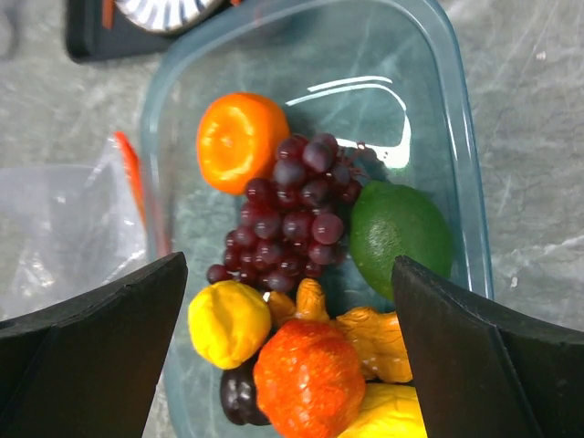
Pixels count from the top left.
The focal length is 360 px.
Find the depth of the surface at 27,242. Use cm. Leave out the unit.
55.1
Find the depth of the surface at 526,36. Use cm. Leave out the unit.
23.7
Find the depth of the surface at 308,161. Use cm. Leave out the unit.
24.4
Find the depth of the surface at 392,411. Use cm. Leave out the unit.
24.3
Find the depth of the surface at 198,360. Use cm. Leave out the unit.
38.9
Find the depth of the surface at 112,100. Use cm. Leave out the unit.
44.2
